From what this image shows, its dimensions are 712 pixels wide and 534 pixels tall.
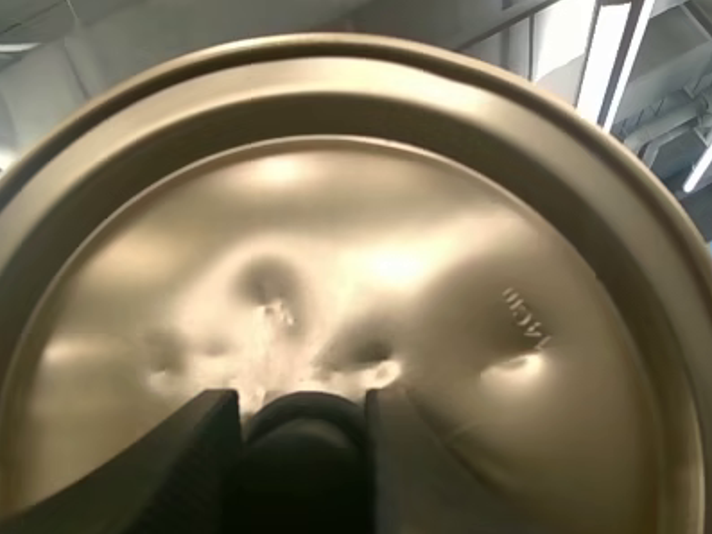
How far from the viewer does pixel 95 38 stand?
1.198 metres

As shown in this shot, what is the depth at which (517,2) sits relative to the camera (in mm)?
1172

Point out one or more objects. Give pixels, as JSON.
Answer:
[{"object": "lid", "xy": [510, 357]}]

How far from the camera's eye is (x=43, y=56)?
4.010 ft

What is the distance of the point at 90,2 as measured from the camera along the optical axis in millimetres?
1179
